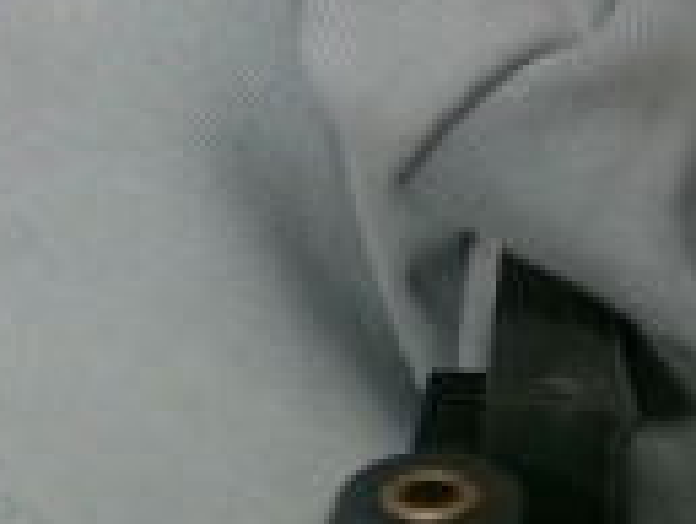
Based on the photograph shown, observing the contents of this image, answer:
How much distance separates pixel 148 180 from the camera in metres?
0.11

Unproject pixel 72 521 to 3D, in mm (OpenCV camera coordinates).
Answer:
(-22, 21, 100)

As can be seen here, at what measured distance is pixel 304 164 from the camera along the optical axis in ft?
0.35

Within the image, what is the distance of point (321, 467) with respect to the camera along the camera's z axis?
98 millimetres

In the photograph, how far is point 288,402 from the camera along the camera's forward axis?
10.0 centimetres

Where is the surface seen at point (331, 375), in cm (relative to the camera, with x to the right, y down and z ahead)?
(-0.1, 0.9, 10.0)

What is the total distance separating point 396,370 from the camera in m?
0.10

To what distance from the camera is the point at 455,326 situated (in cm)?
9.6

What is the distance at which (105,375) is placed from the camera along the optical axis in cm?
10.5

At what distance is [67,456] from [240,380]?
1.5 cm

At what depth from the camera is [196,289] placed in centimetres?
10.6

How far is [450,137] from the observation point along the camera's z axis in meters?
0.09

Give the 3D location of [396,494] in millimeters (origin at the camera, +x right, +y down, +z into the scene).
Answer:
(3, 14, 71)
